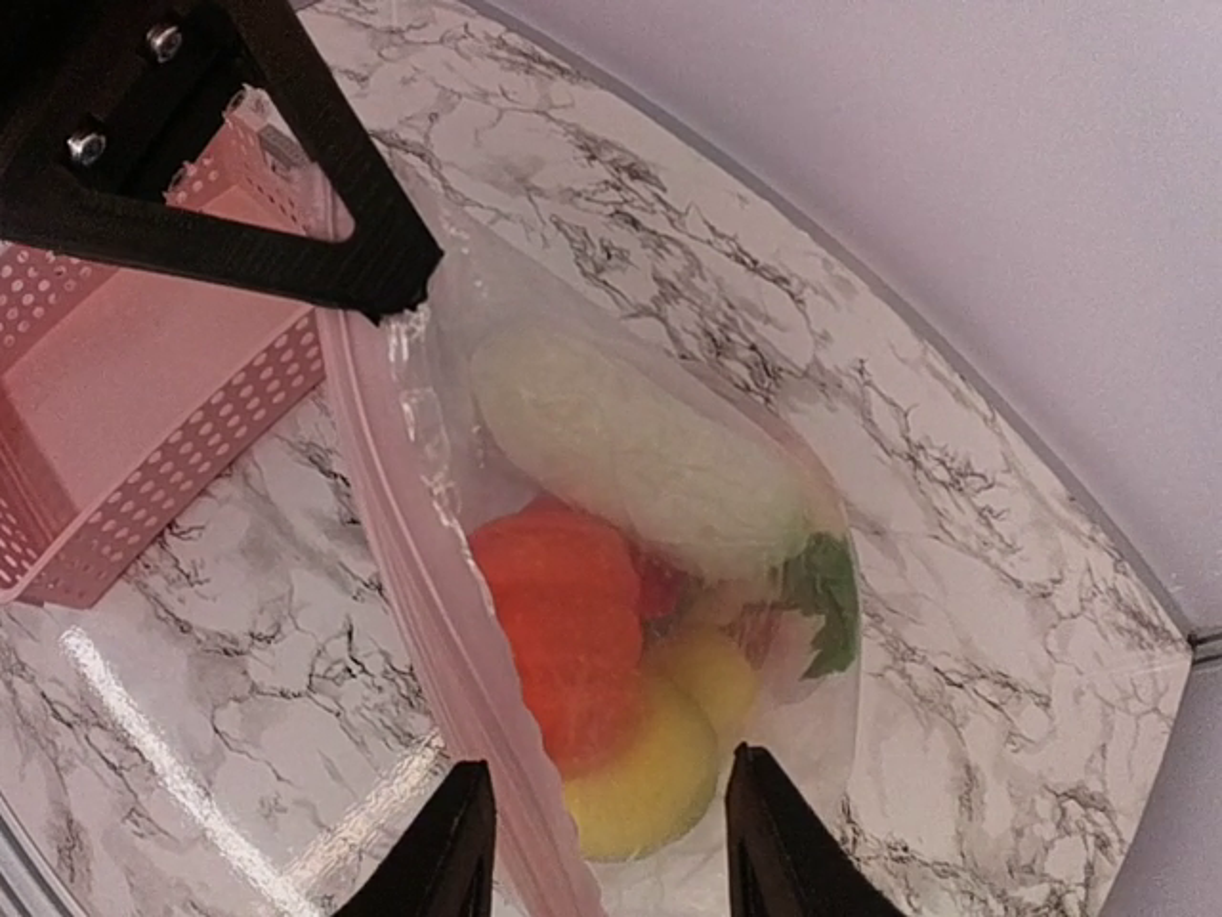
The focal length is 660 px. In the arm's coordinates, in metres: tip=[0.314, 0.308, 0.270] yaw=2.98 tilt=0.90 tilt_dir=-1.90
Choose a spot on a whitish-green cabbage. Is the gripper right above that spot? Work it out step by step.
Whitish-green cabbage: pixel (707, 491)
Going straight down, the gripper lands at: (502, 744)
Gap right in the image ≈ 0.048 m
Gap up in the image ≈ 0.079 m
Image right, in the arm's axes = (cos(yaw), sin(yaw)) = (cos(2.98), sin(2.98)) = (-0.987, 0.161)
Image up, in the arm's axes = (-sin(yaw), cos(yaw)) = (-0.161, -0.987)
Move = gap right × image right + gap up × image up = 0.048 × (-0.987, 0.161) + 0.079 × (-0.161, -0.987) = (-0.060, -0.070) m
New position = tip + move = (0.314, 0.308) + (-0.060, -0.070) = (0.254, 0.238) m
Length of the move = √((-0.060)² + (-0.070)²) = 0.092 m
Lined up (within 0.02 m)? 0.092 ≥ 0.02, so no
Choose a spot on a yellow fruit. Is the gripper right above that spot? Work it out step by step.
Yellow fruit: pixel (617, 797)
Going straight down, the gripper lands at: (502, 744)
Gap right in the image ≈ 0.023 m
Gap up in the image ≈ -0.012 m
Image right, in the arm's axes = (cos(yaw), sin(yaw)) = (cos(2.98), sin(2.98)) = (-0.987, 0.161)
Image up, in the arm's axes = (-sin(yaw), cos(yaw)) = (-0.161, -0.987)
Move = gap right × image right + gap up × image up = 0.023 × (-0.987, 0.161) + (-0.012) × (-0.161, -0.987) = (-0.021, 0.016) m
New position = tip + move = (0.314, 0.308) + (-0.021, 0.016) = (0.293, 0.324) m
Length of the move = √((-0.021)² + 0.016²) = 0.026 m
Lined up (within 0.02 m)? 0.026 ≥ 0.02, so no
